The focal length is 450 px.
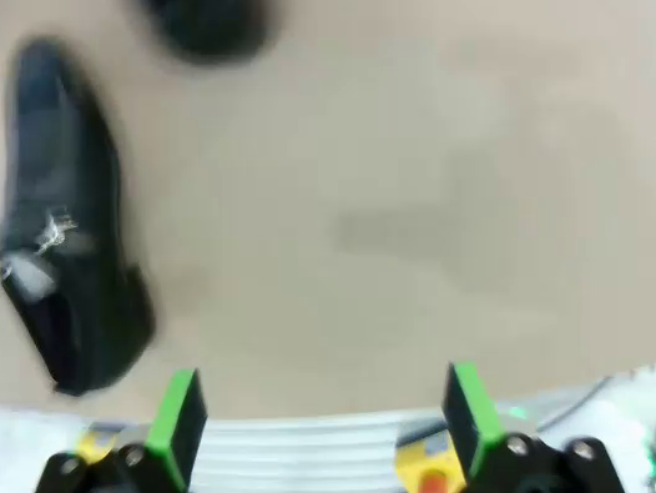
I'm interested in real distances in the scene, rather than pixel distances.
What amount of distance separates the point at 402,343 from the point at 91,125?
0.911ft

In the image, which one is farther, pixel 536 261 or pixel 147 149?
pixel 147 149

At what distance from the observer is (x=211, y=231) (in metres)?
0.325

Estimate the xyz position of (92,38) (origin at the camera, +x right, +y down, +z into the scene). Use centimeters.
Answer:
(-18.3, -16.3, 29.4)

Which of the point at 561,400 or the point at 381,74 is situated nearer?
the point at 381,74

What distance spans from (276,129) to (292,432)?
40.5 cm

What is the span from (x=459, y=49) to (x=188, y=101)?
7.31 inches

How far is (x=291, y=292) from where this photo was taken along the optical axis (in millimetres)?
328

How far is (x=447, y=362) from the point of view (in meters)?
0.324

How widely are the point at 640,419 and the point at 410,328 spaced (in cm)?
37.7

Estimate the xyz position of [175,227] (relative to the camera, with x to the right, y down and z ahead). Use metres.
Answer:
(-0.115, -0.014, 0.329)

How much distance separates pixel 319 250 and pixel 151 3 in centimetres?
19.3

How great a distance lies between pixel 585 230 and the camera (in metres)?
0.275

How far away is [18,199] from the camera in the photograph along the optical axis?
0.259 m

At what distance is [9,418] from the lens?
664 mm

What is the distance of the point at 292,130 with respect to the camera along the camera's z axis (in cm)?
29.1

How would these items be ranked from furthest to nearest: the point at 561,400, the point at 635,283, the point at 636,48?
the point at 561,400
the point at 635,283
the point at 636,48

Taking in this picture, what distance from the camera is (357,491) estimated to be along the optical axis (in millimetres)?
564

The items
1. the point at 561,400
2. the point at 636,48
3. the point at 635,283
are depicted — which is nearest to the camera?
the point at 636,48

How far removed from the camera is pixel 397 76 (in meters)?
0.269

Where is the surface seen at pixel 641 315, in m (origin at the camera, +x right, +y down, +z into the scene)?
(0.239, 0.052, 0.284)

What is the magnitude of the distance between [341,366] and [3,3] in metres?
0.445

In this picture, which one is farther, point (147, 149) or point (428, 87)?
point (147, 149)
